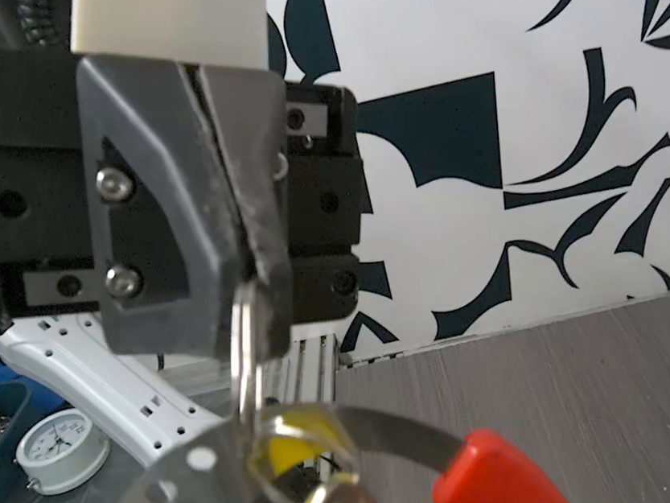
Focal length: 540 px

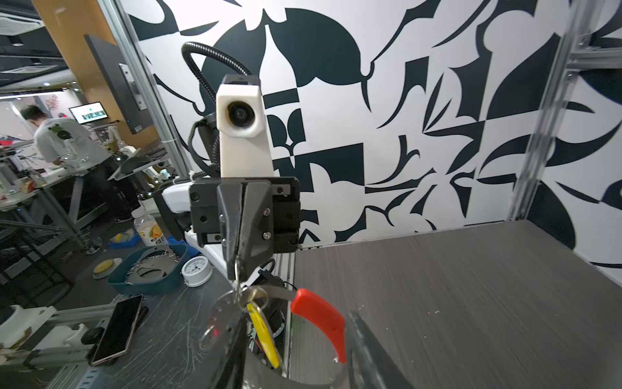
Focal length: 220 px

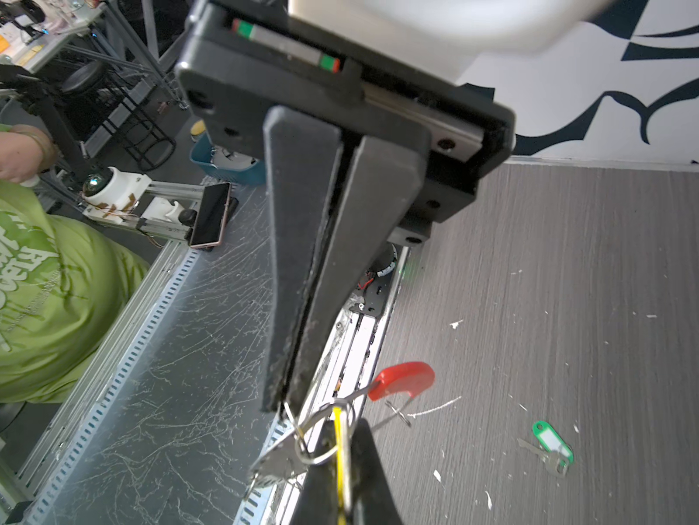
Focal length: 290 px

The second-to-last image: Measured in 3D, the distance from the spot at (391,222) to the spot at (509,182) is 36.3 cm.
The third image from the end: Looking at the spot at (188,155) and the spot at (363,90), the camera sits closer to the spot at (188,155).
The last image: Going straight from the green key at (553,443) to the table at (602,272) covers 23.9 cm.
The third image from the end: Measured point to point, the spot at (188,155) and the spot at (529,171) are 60.8 cm apart.
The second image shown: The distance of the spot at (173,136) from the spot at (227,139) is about 55.0 cm.
